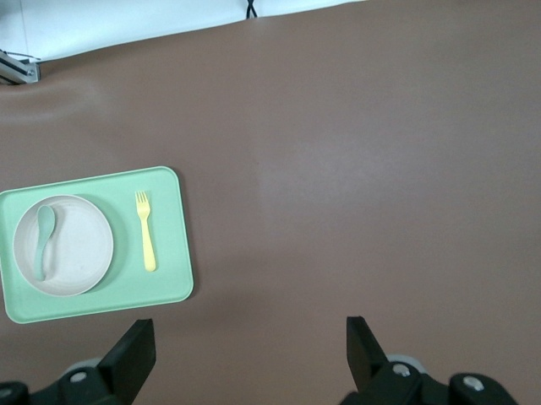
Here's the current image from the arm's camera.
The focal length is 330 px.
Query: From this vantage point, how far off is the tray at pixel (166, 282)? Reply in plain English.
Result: Along the camera's viewing axis, the tray at pixel (166, 282) is 63.7 cm out.
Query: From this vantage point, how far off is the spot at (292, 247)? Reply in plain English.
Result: Along the camera's viewing axis, the spot at (292, 247) is 63.1 cm out.
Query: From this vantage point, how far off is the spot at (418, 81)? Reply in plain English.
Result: Along the camera's viewing axis, the spot at (418, 81) is 62.6 cm out.
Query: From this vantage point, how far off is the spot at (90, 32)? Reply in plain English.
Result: Along the camera's viewing axis, the spot at (90, 32) is 65.7 cm out.
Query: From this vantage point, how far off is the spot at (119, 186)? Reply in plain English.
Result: Along the camera's viewing axis, the spot at (119, 186) is 64.6 cm out.
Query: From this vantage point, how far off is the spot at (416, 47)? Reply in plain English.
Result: Along the camera's viewing axis, the spot at (416, 47) is 62.8 cm out.
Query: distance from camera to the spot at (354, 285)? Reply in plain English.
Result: From the look of it, the spot at (354, 285) is 62.4 cm from the camera.
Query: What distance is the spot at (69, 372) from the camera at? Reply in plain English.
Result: The distance between the lens and the spot at (69, 372) is 10.4 cm.
